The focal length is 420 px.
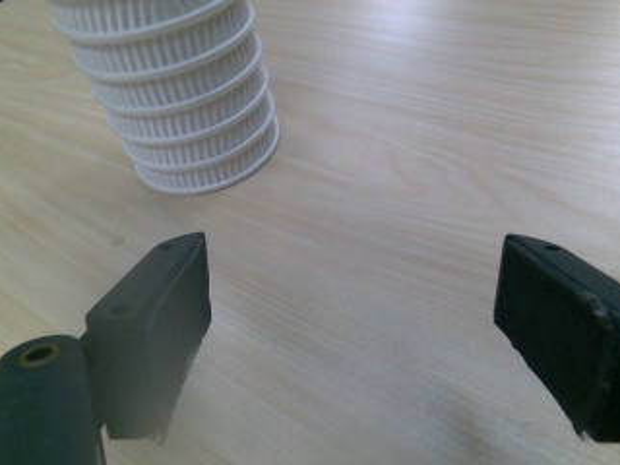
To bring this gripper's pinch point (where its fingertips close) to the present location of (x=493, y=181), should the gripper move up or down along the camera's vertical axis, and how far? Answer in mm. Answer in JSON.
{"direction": "up", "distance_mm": 29}

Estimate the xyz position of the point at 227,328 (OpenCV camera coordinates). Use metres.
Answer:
(-0.029, 0.034, 0.150)

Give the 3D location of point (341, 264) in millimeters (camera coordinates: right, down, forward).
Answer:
(12, 12, 162)

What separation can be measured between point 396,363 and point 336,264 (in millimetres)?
45

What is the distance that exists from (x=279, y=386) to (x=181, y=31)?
12.7 centimetres

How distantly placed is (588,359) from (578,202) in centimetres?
12.1

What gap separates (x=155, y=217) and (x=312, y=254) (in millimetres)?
78

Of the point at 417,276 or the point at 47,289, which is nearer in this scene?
the point at 417,276

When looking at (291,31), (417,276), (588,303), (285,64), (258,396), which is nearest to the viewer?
(588,303)

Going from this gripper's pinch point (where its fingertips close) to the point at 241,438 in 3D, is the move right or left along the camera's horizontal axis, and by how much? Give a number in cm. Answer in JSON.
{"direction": "left", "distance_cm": 3.1}

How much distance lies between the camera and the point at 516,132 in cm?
20.0

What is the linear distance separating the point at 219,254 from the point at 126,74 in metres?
0.076

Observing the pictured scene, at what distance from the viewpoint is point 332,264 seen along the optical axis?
163mm

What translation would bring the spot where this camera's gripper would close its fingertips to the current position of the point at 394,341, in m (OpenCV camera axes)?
(0.018, 0.030, 0.026)

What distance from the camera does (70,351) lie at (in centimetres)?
6.1

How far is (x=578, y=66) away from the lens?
23.0 cm

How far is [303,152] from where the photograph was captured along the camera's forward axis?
21.2 cm

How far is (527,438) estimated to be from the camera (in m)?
0.114

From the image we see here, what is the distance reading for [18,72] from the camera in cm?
32.9

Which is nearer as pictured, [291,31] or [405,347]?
[405,347]

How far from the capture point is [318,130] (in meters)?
0.222

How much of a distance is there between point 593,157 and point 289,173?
0.445 ft

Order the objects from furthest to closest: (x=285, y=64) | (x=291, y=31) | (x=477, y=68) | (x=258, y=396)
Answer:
(x=291, y=31)
(x=285, y=64)
(x=477, y=68)
(x=258, y=396)

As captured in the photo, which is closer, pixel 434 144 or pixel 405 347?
pixel 405 347

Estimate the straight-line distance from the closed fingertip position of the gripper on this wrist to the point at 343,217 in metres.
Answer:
0.067

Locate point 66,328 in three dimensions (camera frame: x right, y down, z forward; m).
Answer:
(-0.092, 0.036, 0.160)

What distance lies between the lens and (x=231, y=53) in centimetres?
16.9
